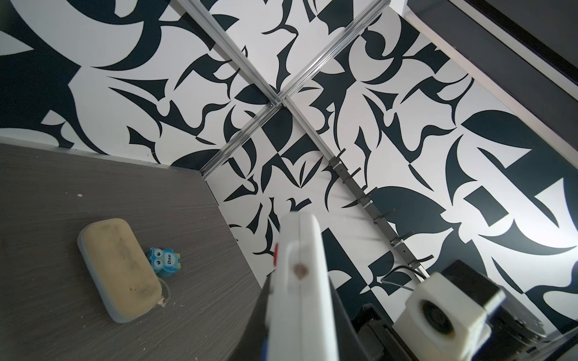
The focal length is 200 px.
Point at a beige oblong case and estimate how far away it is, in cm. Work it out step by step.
Location: (123, 275)
Edges: (96, 222), (142, 314)
Span in pixels = √((142 - 96)² + (314 - 222)²) = 103 px
Actual span ≈ 17.5 cm
Depth = focal length · actual span / span in pixels = 200 · 17.5 / 103 = 34.0 cm
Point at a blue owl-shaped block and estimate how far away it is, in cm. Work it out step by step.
Location: (165, 260)
Edges: (159, 248), (172, 273)
Span in pixels = √((172 - 159)² + (273 - 248)²) = 28 px
Actual span ≈ 6.1 cm
Depth = focal length · actual span / span in pixels = 200 · 6.1 / 28 = 43.6 cm
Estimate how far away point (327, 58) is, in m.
0.772
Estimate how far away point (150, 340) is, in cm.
35.9
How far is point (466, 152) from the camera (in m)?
0.613
